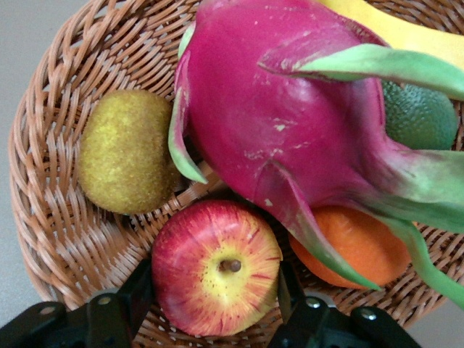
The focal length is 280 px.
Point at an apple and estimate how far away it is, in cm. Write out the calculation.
Location: (216, 254)
Opposite edges: (152, 267), (278, 267)
Span in pixels = 278 - 152 = 126 px
Real span: about 6.3 cm
Distance = focal length * real span / span in pixels = 280 * 6.3 / 126 = 14.0 cm
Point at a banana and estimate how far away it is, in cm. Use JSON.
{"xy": [403, 35], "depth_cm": 18.7}
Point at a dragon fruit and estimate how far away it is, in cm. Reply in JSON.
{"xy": [279, 101], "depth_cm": 10.8}
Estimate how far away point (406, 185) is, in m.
0.115
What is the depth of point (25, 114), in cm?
13.2
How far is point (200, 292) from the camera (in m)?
0.133
